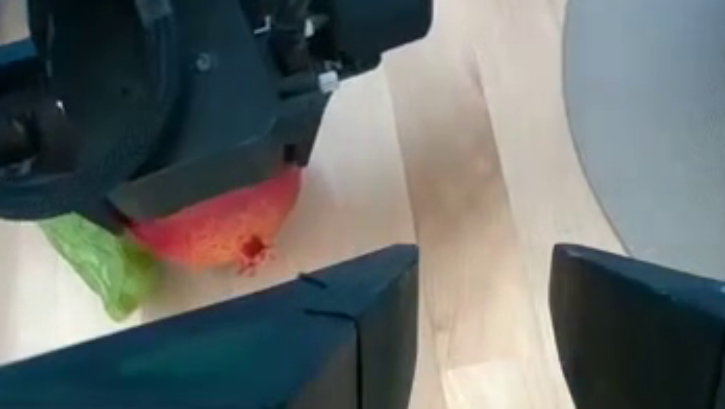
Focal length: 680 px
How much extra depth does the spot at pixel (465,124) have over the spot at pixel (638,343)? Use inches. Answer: 10.4 inches.
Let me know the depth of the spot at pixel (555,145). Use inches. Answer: 12.8 inches.
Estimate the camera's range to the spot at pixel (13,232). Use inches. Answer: 15.3 inches.
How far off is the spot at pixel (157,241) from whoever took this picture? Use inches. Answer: 11.5 inches.
